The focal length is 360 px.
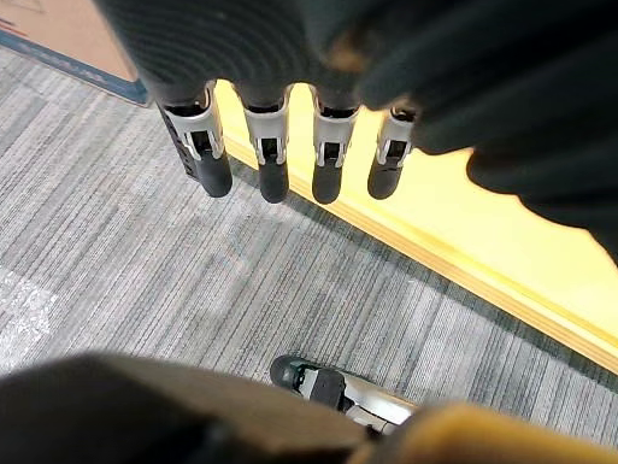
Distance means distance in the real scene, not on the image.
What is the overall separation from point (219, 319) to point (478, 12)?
0.567m

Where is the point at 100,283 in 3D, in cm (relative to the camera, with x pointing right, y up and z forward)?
(-33.1, -8.3, 58.0)

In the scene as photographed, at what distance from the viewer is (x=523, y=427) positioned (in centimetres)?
7.8

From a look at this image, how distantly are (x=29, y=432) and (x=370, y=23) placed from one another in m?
0.101

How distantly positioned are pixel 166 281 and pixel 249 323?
15.1 cm

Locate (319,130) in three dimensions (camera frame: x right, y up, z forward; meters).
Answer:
(0.004, 0.035, 0.130)

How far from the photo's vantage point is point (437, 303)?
60.6cm

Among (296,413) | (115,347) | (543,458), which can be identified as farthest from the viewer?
(115,347)

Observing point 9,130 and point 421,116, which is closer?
point 421,116

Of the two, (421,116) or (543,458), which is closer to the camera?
(543,458)

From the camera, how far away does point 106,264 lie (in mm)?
589

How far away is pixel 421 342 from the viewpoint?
58.5cm

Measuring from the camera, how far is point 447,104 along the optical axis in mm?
85

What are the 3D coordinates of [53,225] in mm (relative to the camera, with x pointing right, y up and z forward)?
(-417, 9, 602)

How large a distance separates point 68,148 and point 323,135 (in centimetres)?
66.4

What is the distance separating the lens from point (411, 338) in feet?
1.924

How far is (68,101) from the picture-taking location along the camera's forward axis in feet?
2.180

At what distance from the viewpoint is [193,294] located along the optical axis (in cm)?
58.5

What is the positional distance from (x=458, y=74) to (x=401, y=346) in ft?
1.841

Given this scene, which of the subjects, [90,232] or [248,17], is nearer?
[248,17]

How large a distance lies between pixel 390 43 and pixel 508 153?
0.047 meters

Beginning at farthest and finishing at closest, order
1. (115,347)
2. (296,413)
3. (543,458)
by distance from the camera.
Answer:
(115,347), (296,413), (543,458)

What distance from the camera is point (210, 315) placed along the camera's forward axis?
1.896 ft
